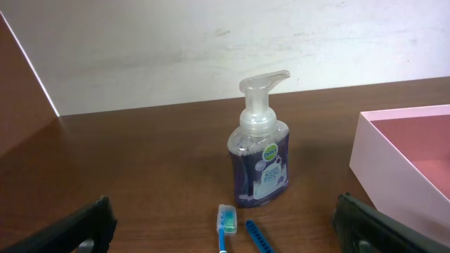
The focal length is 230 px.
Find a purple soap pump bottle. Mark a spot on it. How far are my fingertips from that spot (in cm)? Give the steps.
Where the fingertips would meet: at (223, 207), depth ~ 9.5 cm
Purple soap pump bottle: at (258, 140), depth ~ 25.5 cm
Ahead = object depth - fingertip depth = 25.5 - 9.5 = 16.0 cm
Right of the fingertips ~ 3.7 cm
Down from the fingertips ~ -1.9 cm
Distance = sqrt(ahead**2 + right**2 + down**2) = sqrt(16.0**2 + 3.7**2 + (-1.9)**2) = 16.5 cm
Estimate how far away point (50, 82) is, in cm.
63.7
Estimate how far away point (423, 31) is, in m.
0.528
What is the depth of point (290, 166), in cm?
36.5
